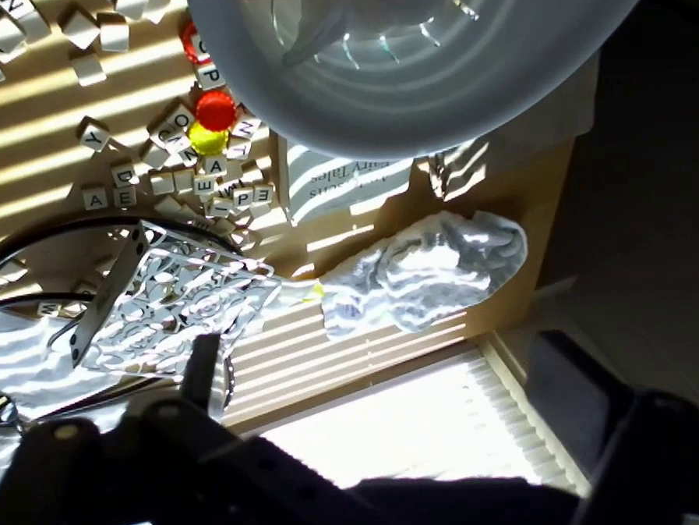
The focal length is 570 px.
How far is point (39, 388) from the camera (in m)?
0.63
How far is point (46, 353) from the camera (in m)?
0.60
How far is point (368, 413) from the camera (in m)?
0.90
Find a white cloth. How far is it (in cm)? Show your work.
Position in the image: (435, 268)
Endpoints: (324, 322), (520, 227)
Apparent size = √((520 - 324)² + (322 - 227)²) = 218 px
Physical size ≈ 25.9 cm
Distance = focal length · physical size / apparent size = 570 · 25.9 / 218 = 67.7 cm
